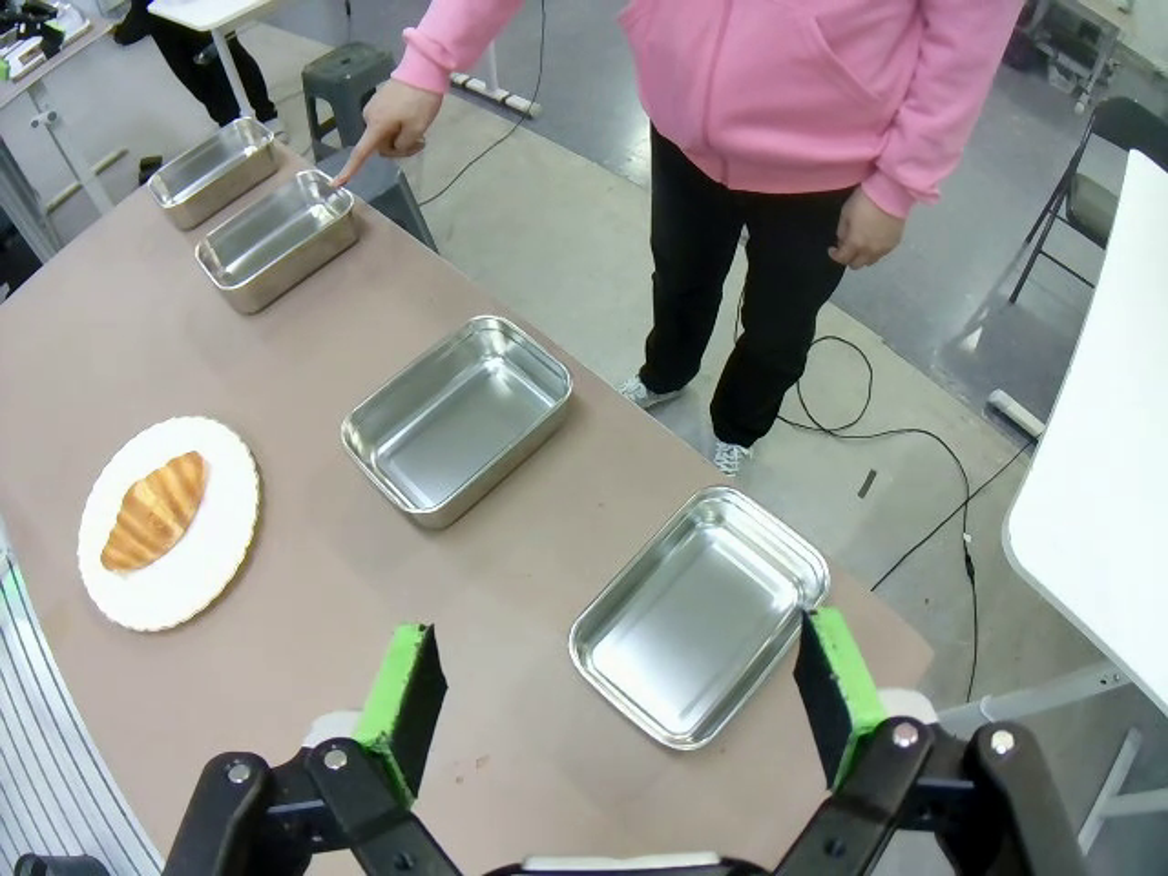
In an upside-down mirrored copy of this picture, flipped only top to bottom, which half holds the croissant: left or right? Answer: Left.
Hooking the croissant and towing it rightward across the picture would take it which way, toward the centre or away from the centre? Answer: Toward the centre.
